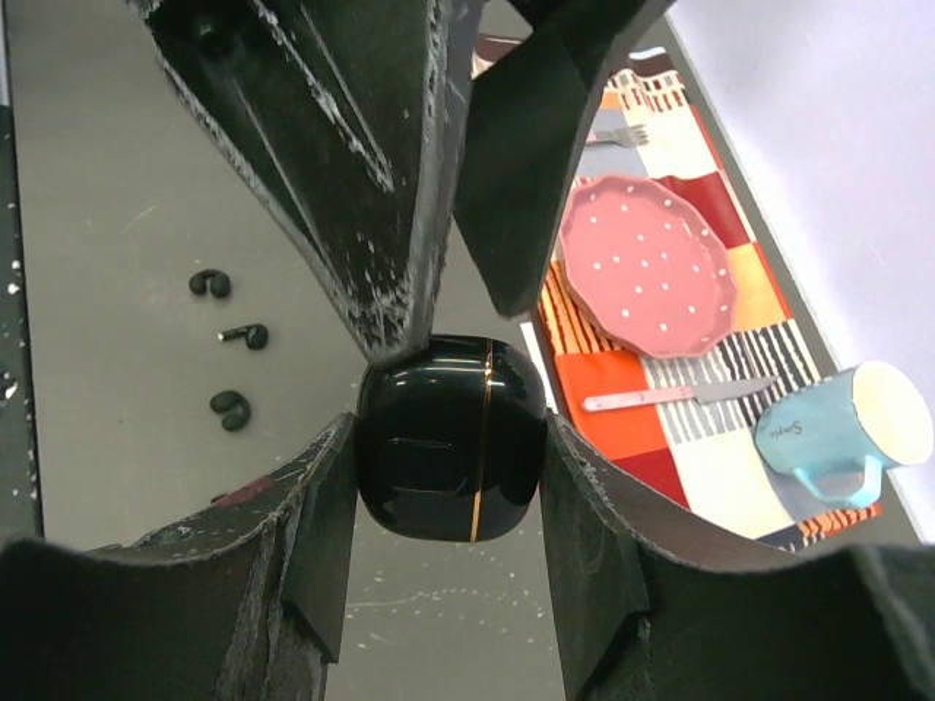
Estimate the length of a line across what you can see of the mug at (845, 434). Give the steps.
Physical span: about 9.5 cm
Endpoints: (820, 383), (877, 498)
Span in the image = sqrt((877 - 820)^2 + (498 - 383)^2) = 128 px
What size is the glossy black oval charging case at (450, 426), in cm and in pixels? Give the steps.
Physical span: about 4.9 cm
Endpoints: (442, 540), (457, 336)
Span in the image = sqrt((457 - 442)^2 + (540 - 336)^2) = 205 px
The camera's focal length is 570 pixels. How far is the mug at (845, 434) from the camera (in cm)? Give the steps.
Distance = focal length * physical span / span in the image = 570 * 9.5 / 128 = 42.3 cm
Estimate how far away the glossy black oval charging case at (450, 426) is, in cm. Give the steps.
Distance = focal length * physical span / span in the image = 570 * 4.9 / 205 = 13.6 cm
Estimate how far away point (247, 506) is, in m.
0.088
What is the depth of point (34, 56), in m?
0.418
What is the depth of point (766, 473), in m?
0.510
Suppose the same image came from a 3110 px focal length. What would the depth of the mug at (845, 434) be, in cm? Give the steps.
Distance = focal length * physical span / span in the image = 3110 * 9.5 / 128 = 230.8 cm
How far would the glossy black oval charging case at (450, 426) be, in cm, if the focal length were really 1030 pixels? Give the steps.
Distance = focal length * physical span / span in the image = 1030 * 4.9 / 205 = 24.6 cm
